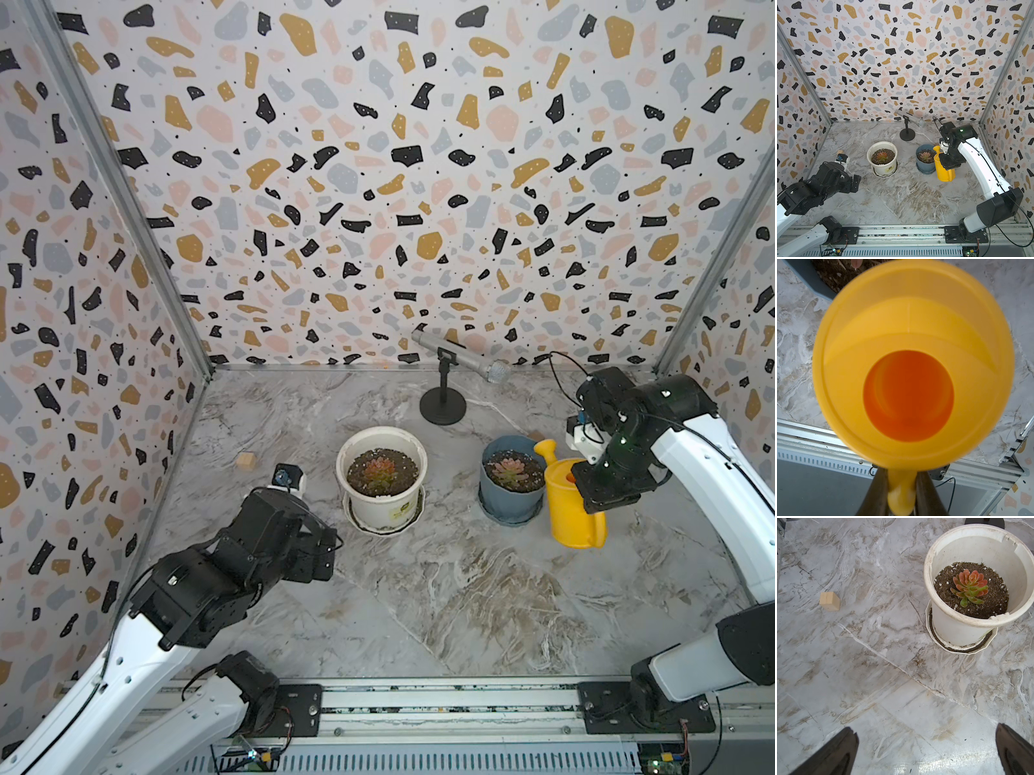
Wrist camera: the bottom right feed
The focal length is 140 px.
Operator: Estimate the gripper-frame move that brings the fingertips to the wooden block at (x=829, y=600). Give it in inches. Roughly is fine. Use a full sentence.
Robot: I can touch the wooden block at (x=829, y=600) with my fingertips by moving 9 inches left, 2 inches up and 11 inches forward.
